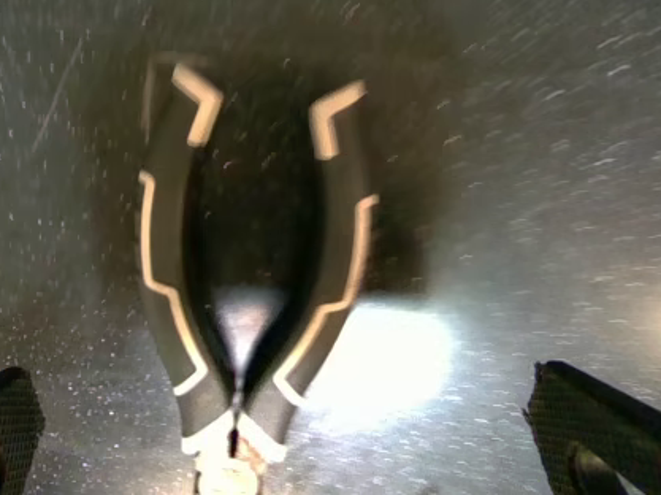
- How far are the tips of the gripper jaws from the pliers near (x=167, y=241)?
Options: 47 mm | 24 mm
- 47 mm
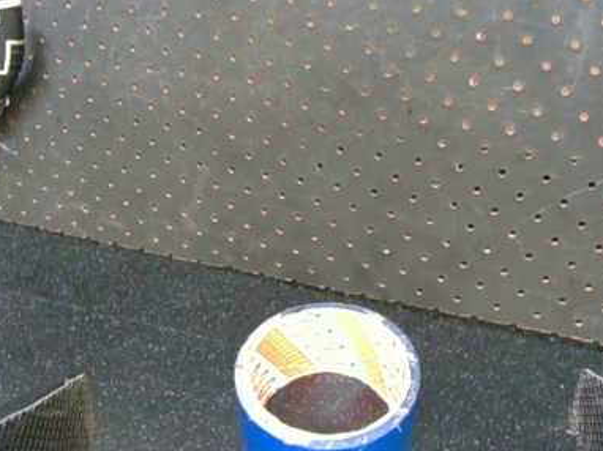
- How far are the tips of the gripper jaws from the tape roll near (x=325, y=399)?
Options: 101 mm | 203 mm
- 203 mm
